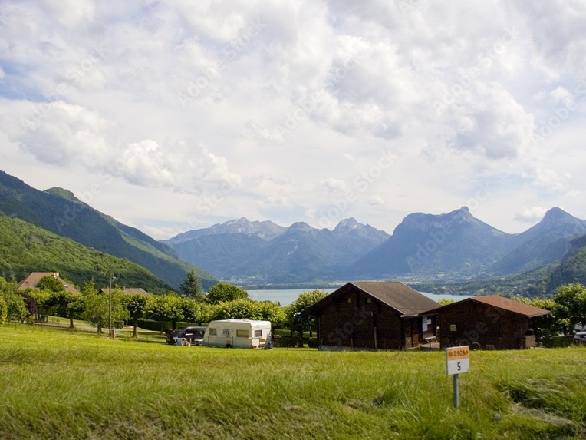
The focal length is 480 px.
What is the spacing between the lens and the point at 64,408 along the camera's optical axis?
5.83 metres

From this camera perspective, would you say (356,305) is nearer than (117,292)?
Yes

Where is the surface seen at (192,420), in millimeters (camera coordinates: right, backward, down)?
(-1288, -6080, 2550)

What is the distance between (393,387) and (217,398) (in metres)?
2.94

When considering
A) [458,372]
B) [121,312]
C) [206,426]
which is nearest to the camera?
[206,426]

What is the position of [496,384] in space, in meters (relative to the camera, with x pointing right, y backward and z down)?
(3.58, -8.74, 2.90)

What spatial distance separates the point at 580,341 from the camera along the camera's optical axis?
3347 centimetres

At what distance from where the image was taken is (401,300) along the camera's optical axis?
130 feet

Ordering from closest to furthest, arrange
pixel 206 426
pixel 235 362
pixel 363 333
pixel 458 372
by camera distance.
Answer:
pixel 206 426 → pixel 458 372 → pixel 235 362 → pixel 363 333

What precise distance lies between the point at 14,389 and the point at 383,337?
32981 millimetres

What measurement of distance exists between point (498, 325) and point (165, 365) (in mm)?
28364

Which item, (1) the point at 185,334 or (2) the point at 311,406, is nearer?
(2) the point at 311,406

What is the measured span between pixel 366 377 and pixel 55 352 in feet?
31.4

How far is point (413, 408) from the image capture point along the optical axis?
708 centimetres

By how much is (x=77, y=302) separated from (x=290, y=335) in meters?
33.3

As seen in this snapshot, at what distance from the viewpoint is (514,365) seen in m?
12.5

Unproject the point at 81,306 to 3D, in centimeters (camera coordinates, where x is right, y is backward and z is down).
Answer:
(-3069, -6838, 1252)

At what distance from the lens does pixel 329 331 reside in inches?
1589

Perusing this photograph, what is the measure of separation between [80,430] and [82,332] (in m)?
50.6

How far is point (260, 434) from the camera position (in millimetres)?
6044

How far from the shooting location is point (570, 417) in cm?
794

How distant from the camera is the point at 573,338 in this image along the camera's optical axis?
1416 inches

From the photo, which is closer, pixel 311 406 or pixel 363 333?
pixel 311 406
